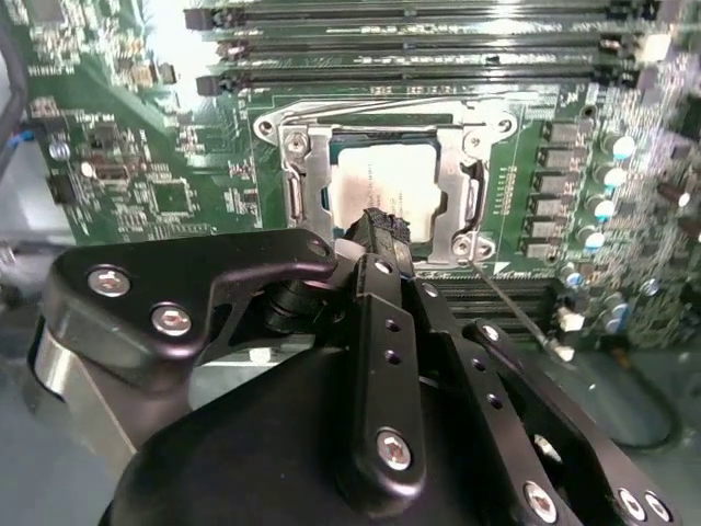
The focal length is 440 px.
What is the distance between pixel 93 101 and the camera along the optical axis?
0.169 metres

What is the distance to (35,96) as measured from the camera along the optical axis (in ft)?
0.553

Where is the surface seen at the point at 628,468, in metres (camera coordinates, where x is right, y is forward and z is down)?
(0.056, 0.086, 0.042)

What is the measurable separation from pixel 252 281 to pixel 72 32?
5.33 inches

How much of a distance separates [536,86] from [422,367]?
0.119 m

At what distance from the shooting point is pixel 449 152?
16.8cm

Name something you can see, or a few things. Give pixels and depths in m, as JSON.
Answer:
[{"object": "lowered cpu cover", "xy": [306, 155], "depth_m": 0.173}, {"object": "loose locking lever", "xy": [515, 308], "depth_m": 0.209}]

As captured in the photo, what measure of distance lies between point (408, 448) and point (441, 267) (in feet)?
0.477

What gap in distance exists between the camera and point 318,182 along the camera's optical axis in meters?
0.176

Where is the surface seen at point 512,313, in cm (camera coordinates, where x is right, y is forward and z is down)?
(8.1, 21.4, 2.6)

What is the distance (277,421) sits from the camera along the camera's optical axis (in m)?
0.066

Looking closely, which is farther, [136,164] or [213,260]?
[136,164]

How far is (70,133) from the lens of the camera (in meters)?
0.176

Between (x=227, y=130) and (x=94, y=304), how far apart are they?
0.125 meters

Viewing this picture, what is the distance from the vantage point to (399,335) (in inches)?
3.54

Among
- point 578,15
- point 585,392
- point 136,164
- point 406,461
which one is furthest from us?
point 585,392

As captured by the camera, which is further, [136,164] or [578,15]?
[136,164]

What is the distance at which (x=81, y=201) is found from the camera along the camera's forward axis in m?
0.191
